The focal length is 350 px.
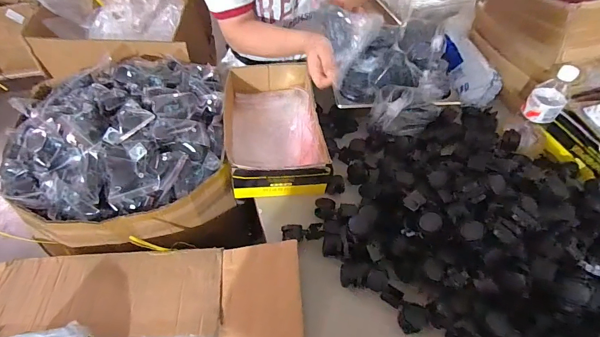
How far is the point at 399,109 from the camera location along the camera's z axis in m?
0.825

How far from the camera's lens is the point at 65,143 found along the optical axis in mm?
729

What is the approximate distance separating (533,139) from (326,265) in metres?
0.618

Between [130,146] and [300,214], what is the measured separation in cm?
39.4

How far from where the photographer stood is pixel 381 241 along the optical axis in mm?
655

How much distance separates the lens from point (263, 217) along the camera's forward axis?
0.755 meters

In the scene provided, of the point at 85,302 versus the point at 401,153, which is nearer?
the point at 85,302

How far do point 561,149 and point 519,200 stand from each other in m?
0.341

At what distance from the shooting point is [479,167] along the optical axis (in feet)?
2.430

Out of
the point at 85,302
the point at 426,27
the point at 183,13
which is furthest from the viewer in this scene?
the point at 183,13

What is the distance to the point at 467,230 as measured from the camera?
613 mm

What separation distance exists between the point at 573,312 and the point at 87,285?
0.882m

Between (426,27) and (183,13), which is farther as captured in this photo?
(183,13)

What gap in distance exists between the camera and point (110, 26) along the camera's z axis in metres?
1.018

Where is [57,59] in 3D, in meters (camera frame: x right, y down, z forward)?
(-1.062, -0.477, 1.458)

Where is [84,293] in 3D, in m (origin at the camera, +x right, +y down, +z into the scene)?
(-0.436, 0.253, 0.667)

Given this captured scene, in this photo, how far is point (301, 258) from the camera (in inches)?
26.56

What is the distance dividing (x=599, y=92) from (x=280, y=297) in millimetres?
905

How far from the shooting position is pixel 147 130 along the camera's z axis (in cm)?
76.0

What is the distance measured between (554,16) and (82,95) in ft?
3.497

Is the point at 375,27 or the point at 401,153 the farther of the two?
the point at 401,153

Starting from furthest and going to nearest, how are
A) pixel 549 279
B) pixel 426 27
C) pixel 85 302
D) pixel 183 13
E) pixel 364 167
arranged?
pixel 183 13
pixel 426 27
pixel 364 167
pixel 85 302
pixel 549 279

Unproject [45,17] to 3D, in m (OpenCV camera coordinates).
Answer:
(-0.837, -0.496, 1.092)
